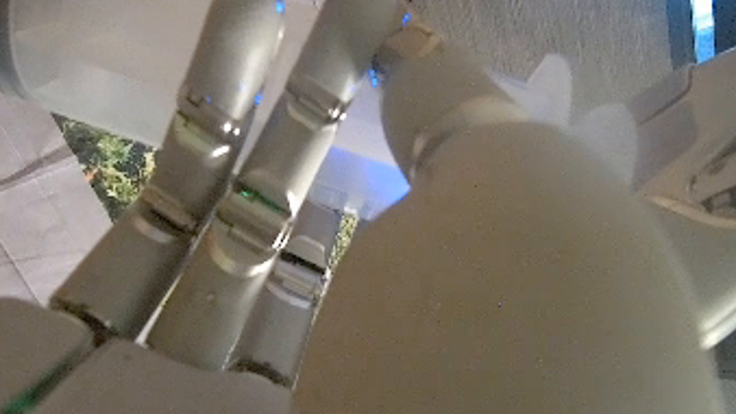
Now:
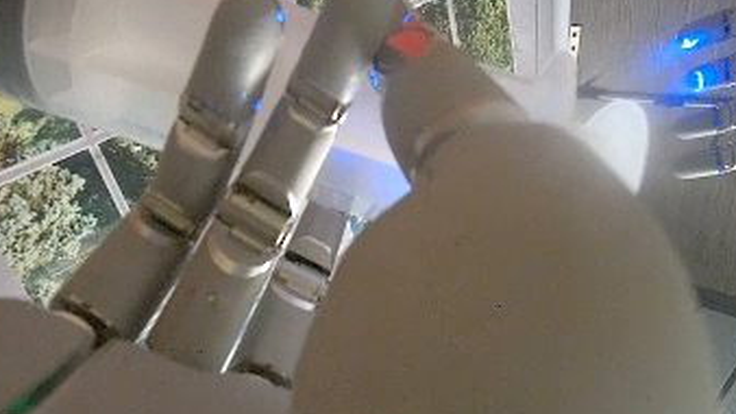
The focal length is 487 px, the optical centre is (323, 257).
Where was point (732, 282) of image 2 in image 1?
hidden
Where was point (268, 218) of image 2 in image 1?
moved
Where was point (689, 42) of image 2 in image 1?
hidden
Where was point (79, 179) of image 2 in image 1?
out of view
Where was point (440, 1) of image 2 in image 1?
hidden
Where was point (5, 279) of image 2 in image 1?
out of view
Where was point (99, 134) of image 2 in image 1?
out of view
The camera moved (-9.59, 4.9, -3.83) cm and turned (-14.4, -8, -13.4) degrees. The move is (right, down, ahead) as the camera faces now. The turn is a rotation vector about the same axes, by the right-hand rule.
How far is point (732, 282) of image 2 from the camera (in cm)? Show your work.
In image 1: hidden, so can't triangulate
Estimated depth ≈ 170.5 cm
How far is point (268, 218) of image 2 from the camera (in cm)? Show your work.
In image 1: it moved, so can't triangulate
Estimated depth ≈ 10.2 cm
